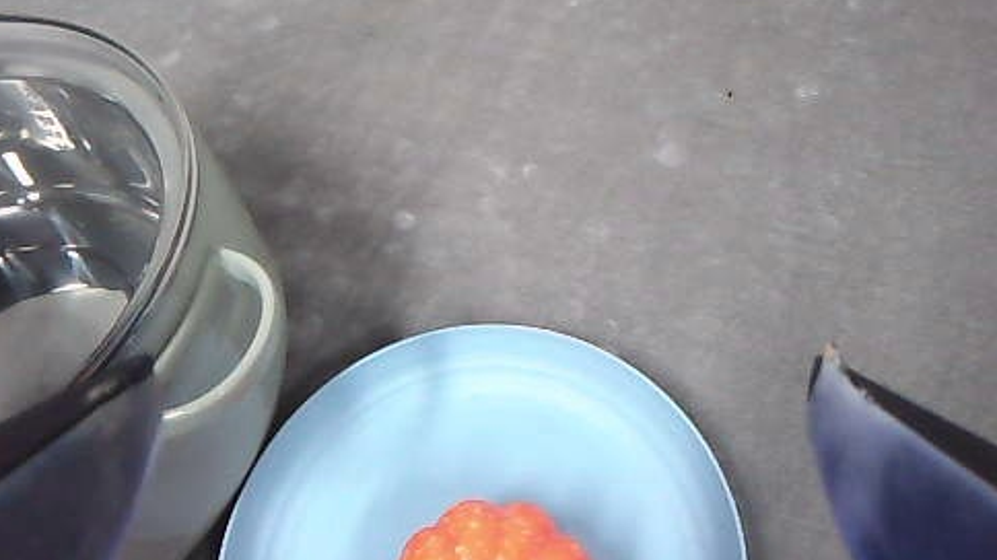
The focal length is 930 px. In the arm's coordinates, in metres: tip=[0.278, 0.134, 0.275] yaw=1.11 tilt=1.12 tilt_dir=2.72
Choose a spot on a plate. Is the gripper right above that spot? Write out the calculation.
Plate: pixel (637, 453)
Going straight down, the gripper lands: below the picture
Error right in the picture ≈ 0.047 m
Error up in the picture ≈ 0.113 m
Picture right, in the arm's axes = (cos(yaw), sin(yaw)) = (cos(1.11), sin(1.11)) = (0.445, 0.896)
Picture up, in the arm's axes = (-sin(yaw), cos(yaw)) = (-0.896, 0.445)
Move = error right · picture right + error up · picture up = 0.047 · (0.445, 0.896) + 0.113 · (-0.896, 0.445) = (-0.080, 0.092) m
New position = tip + move = (0.278, 0.134) + (-0.080, 0.092) = (0.198, 0.226) m
Length of the move = √((-0.080)² + 0.092²) = 0.122 m
Lined up (within 0.02 m)? 0.122 ≥ 0.02, so no
